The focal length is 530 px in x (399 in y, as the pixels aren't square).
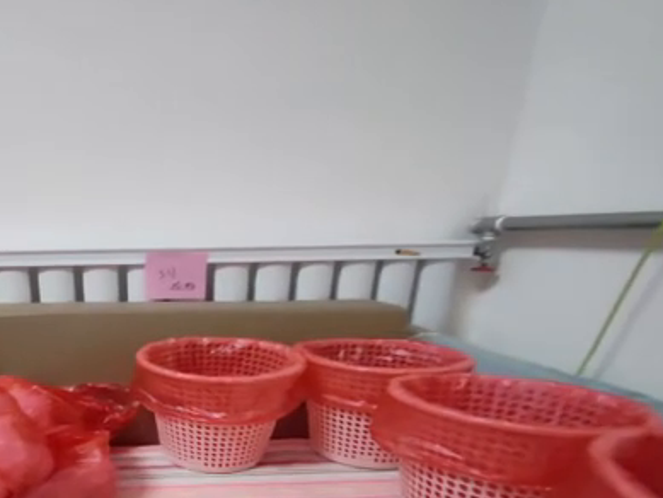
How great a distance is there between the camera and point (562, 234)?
1620 mm

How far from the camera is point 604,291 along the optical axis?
1.640 m

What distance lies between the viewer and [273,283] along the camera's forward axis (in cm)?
135.1

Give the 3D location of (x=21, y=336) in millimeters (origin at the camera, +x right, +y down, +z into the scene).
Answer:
(-693, 233, 1093)

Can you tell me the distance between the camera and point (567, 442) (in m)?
0.685

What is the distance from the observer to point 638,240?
1644 millimetres

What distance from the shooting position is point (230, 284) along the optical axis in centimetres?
130.2

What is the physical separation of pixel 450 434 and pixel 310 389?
32.9 cm

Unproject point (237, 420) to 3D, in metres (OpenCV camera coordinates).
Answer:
(-0.130, 0.347, 0.809)

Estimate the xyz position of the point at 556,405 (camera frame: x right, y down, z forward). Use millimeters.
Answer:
(333, 317, 926)

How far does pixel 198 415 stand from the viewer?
2.707 ft

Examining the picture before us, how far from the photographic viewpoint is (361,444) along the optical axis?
1002 millimetres

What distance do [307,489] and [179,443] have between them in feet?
0.821

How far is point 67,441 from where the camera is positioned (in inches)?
26.54
